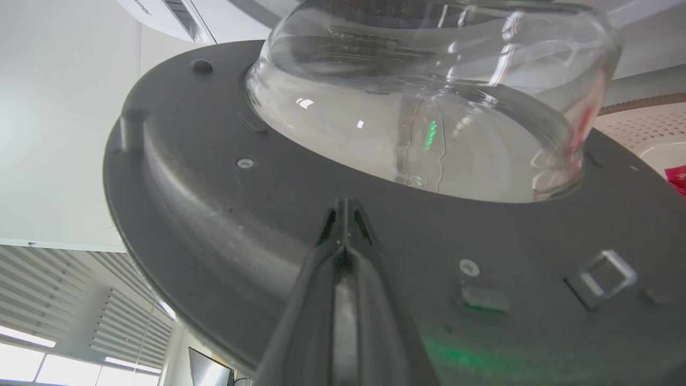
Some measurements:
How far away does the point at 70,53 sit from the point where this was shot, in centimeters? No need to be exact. 86 cm
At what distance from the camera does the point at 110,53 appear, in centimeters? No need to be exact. 88 cm
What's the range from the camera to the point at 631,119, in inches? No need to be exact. 14 in
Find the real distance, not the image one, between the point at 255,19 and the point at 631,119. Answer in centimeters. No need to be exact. 55 cm
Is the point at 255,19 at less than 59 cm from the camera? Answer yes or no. Yes
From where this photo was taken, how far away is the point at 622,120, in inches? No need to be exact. 14 in
